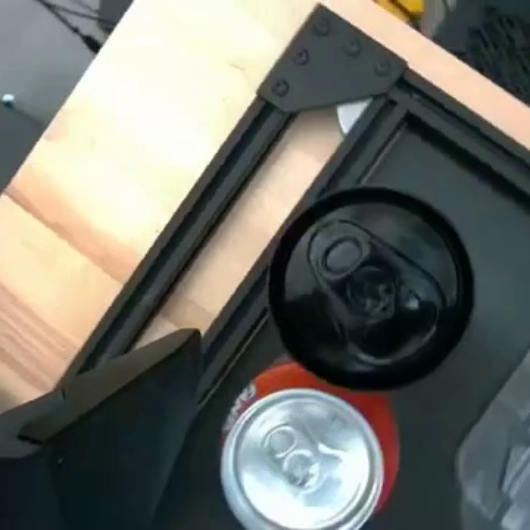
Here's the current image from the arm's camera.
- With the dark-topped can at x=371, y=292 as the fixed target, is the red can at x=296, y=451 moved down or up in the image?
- Up
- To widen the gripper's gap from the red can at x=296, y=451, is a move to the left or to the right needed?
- Right
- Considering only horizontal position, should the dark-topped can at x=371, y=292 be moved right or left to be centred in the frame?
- Left
